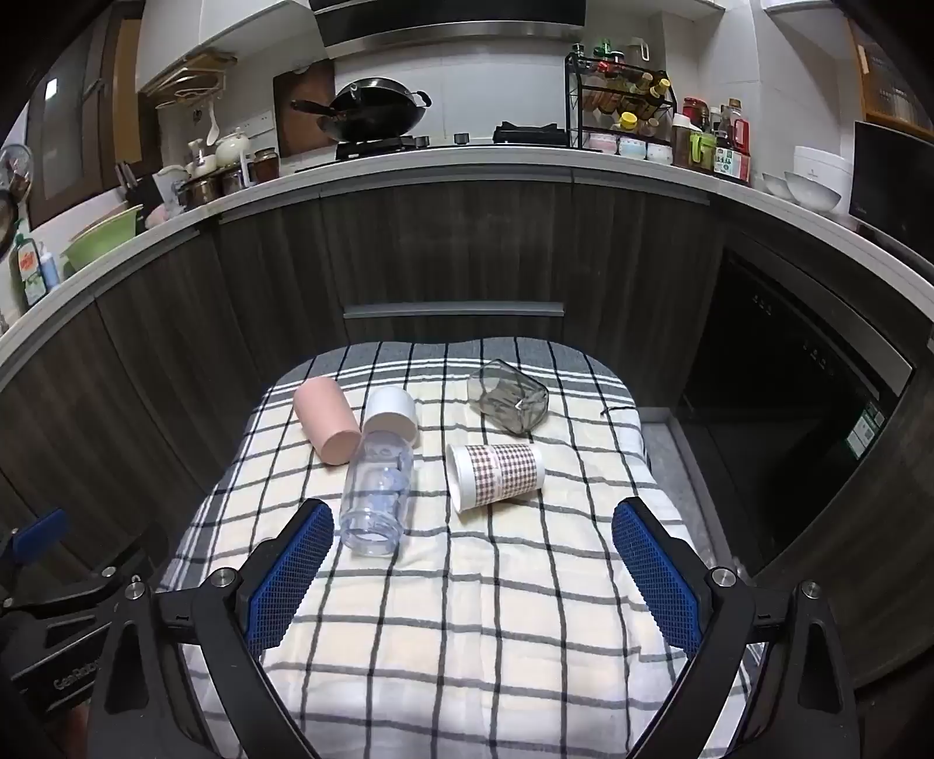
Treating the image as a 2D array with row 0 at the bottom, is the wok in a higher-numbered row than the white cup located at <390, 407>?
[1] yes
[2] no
1
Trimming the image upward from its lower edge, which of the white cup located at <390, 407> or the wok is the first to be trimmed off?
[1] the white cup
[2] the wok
1
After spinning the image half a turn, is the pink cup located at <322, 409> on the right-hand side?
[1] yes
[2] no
1
